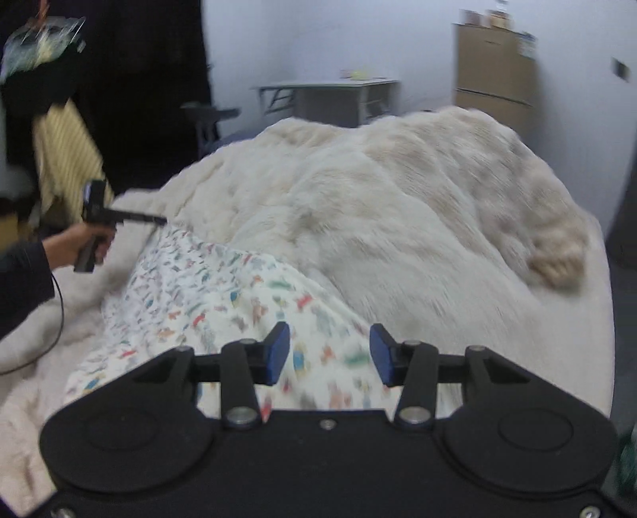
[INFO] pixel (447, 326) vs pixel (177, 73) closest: pixel (447, 326)
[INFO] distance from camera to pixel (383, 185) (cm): 35.9
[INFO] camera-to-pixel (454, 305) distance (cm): 25.3
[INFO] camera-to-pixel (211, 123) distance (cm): 137.3
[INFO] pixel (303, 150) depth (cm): 105.7
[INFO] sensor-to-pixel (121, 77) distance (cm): 120.9
